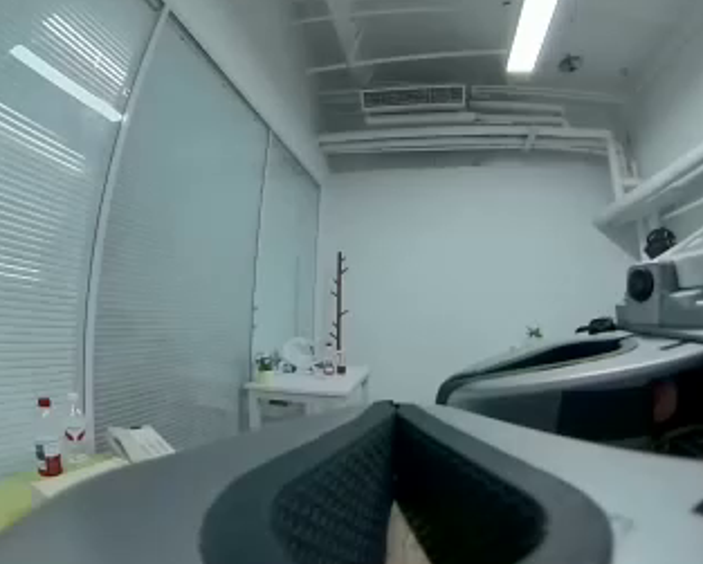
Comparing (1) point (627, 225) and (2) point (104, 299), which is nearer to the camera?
(2) point (104, 299)

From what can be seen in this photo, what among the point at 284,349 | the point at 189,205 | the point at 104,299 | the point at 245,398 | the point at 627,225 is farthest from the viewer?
the point at 627,225

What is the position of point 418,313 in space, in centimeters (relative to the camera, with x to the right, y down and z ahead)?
(61.7, 29.8, 309.4)

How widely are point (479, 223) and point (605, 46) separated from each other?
203.6cm

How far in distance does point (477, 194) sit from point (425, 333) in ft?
4.800

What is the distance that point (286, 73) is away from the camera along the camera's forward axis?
227.3 cm

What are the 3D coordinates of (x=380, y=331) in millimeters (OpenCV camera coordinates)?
(266, 462, 3138)

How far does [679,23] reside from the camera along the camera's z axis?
59.29 inches

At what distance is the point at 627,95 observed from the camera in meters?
2.379

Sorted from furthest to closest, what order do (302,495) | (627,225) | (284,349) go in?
1. (627,225)
2. (284,349)
3. (302,495)

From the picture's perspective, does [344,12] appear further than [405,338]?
No

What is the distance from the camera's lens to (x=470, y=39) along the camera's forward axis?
2315 mm

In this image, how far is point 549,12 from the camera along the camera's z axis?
137.2 cm

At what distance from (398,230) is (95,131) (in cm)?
264.5

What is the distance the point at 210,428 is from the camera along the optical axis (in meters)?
1.621

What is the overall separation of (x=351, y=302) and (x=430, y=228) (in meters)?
1.041

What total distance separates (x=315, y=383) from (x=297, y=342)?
51.3cm

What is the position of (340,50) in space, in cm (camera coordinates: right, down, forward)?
(-14.5, -208.0, 264.2)

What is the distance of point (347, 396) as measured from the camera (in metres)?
1.888

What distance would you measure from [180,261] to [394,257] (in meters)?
2.117

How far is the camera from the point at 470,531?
7.2 cm

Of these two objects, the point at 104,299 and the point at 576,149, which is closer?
the point at 104,299

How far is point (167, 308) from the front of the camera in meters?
1.368
